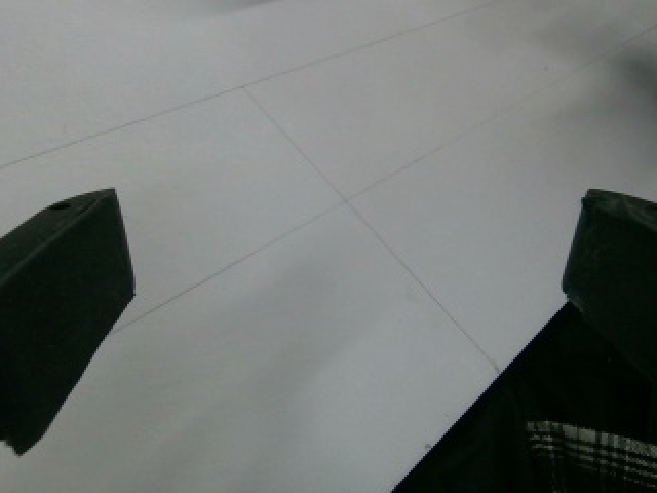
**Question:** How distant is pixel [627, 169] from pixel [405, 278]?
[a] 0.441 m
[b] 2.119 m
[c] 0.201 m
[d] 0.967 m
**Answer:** [c]

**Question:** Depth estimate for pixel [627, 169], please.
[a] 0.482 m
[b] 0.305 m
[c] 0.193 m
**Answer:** [b]

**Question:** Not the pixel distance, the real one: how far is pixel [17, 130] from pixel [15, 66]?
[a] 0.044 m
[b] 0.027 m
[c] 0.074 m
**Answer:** [a]

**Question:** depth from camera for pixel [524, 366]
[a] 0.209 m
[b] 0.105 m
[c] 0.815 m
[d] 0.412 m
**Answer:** [a]

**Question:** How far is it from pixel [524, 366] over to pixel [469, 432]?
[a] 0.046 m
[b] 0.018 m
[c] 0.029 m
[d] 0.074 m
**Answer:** [a]

